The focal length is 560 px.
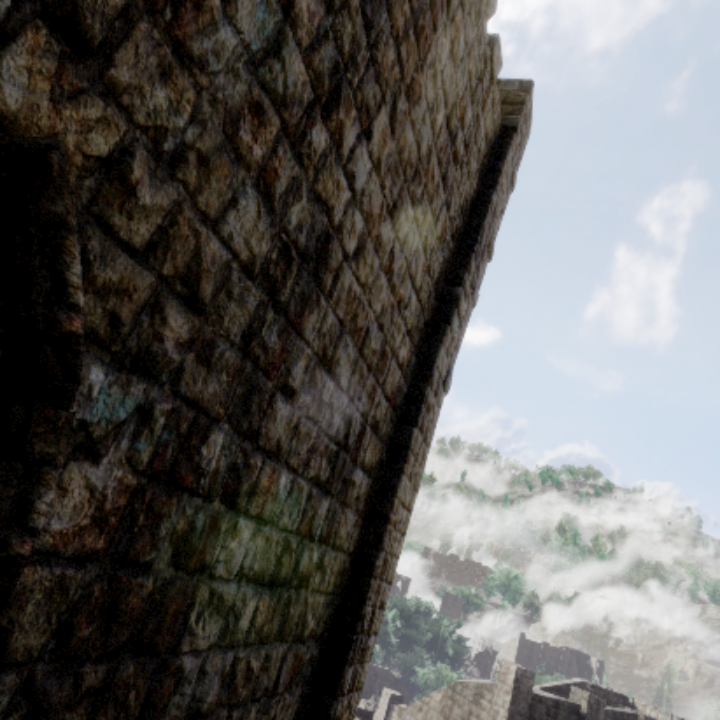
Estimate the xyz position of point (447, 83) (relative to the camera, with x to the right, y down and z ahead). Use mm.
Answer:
(1091, -3453, 6619)

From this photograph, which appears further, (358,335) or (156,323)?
(358,335)

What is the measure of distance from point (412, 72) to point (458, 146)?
226cm

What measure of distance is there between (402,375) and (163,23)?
5.73 m

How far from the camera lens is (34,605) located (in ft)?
9.39

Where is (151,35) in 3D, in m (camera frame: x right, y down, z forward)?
(-0.98, -1.53, 2.53)

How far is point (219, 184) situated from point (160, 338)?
97 cm

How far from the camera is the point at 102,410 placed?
2.94 meters

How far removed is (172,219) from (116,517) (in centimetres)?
165

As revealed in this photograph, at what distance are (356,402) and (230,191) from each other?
3.37m

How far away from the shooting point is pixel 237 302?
3781mm

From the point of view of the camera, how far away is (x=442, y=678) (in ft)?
247

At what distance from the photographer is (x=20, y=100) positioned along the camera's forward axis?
2.09m

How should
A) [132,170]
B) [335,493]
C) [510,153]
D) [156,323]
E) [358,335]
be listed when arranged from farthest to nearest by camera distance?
[510,153]
[335,493]
[358,335]
[156,323]
[132,170]

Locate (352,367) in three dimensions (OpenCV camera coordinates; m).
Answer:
(-0.07, 0.05, 5.99)

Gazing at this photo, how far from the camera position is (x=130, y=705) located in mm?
3757

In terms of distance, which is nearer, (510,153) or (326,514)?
(326,514)

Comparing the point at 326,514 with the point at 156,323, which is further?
the point at 326,514

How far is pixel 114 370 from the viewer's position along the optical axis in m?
2.94

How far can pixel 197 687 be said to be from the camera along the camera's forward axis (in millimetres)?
4484

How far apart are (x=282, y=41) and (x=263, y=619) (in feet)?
15.6

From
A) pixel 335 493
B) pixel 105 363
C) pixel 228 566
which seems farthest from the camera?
pixel 335 493

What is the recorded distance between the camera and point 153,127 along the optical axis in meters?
2.71
